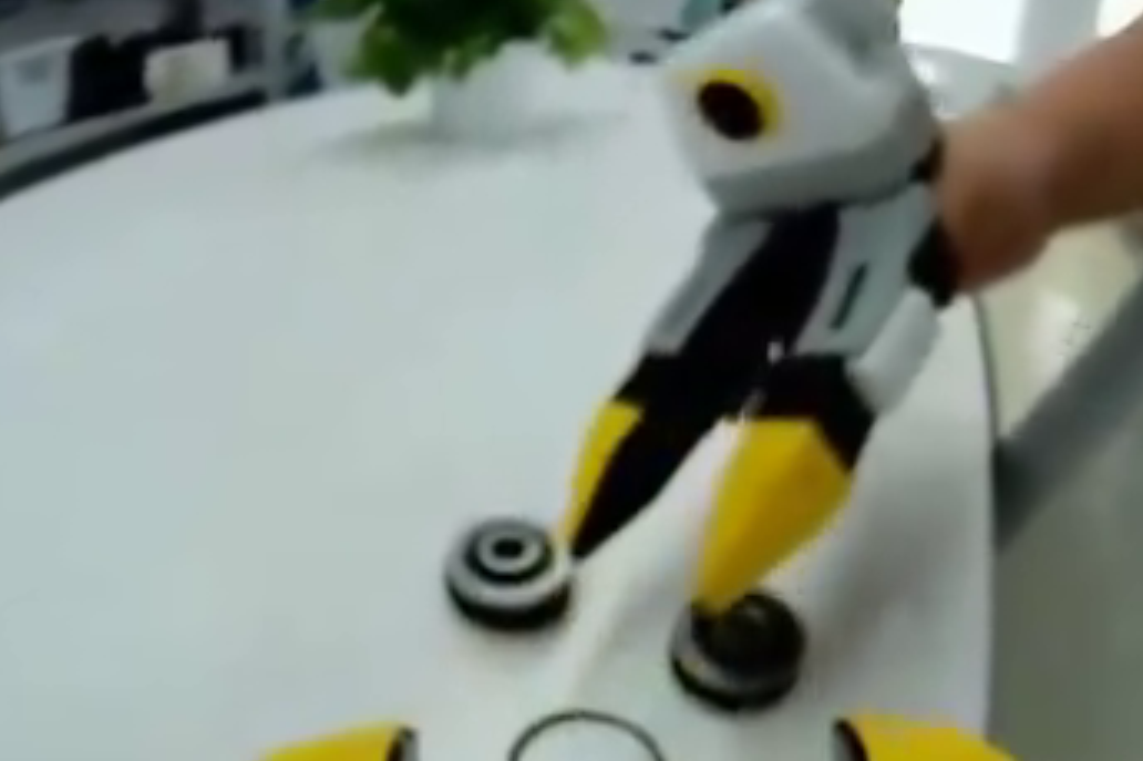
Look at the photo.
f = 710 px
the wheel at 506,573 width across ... 4 centimeters.
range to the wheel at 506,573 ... 22 centimeters.
